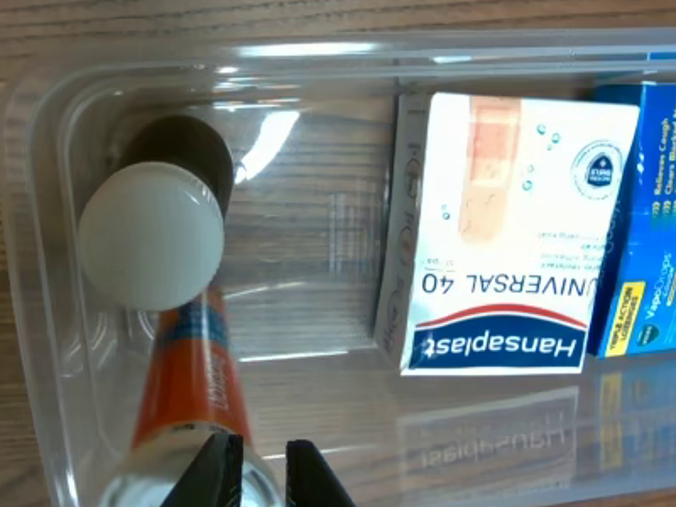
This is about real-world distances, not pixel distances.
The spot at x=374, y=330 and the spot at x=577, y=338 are 0.08 metres apart.
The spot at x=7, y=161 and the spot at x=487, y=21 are 0.20 metres apart.
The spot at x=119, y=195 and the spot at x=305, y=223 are 0.14 metres apart.
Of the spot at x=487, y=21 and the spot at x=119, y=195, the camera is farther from the spot at x=487, y=21.
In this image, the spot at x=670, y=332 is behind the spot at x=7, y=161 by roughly 0.14 metres.
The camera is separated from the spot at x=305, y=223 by 0.23 metres.
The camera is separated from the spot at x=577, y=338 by 0.23 metres.
